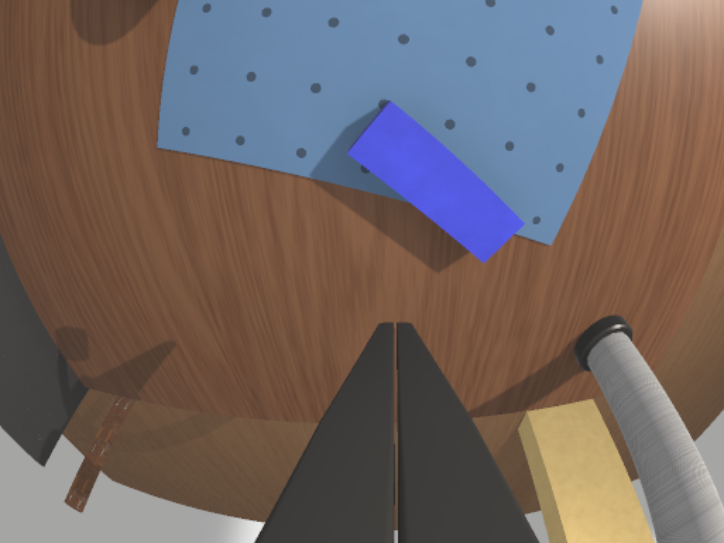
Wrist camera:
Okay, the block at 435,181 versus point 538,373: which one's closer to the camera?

block at 435,181

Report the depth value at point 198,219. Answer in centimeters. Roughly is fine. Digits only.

31

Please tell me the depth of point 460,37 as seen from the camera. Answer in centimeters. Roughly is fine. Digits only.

21

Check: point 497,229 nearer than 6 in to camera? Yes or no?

no

